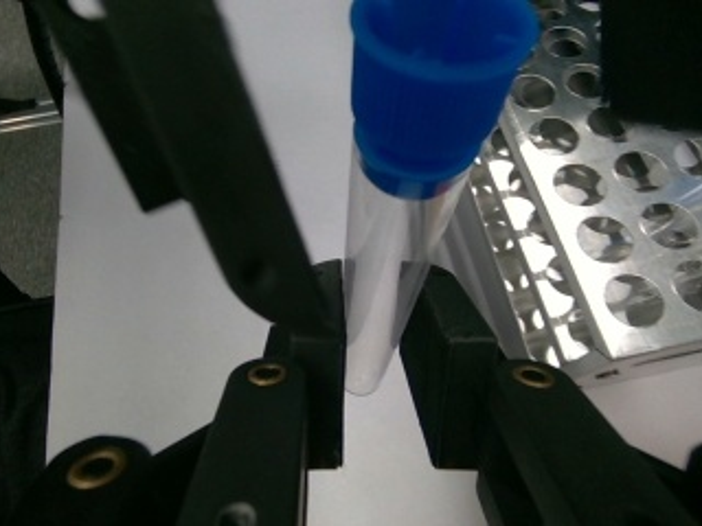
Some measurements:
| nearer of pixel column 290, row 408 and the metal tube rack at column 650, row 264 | Pixel column 290, row 408 |
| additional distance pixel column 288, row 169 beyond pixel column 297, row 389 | 20.9 cm |
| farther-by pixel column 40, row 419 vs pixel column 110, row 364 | 9.0 cm |
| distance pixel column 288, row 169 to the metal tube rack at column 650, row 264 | 18.4 cm |
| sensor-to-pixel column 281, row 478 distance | 5.1 cm |
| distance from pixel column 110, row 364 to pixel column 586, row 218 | 22.1 cm |
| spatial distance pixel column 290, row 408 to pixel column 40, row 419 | 34.4 cm |
